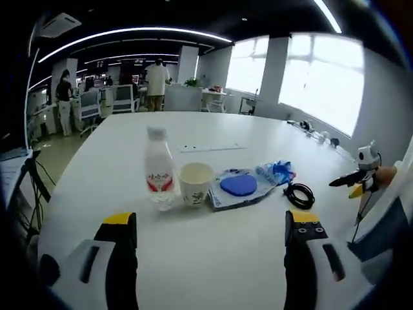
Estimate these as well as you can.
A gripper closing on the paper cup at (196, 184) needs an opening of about 5.4 cm.
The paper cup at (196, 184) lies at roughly 23.6 cm from the camera.
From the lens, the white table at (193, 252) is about 19.0 cm away.
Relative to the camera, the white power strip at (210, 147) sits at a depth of 54.3 cm.
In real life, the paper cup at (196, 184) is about 9.3 cm long.
